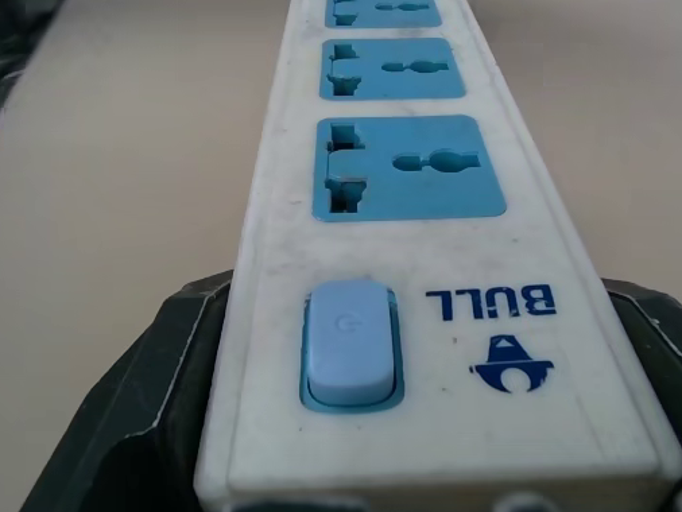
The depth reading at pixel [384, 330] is 6.7 cm.
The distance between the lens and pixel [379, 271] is 7.7 cm.
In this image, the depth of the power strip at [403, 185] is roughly 9.0 cm.
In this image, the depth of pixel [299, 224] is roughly 8.4 cm.
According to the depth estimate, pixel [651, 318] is 7.1 cm from the camera.
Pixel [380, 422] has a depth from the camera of 6.3 cm.
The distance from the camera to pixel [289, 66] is 12.5 cm.
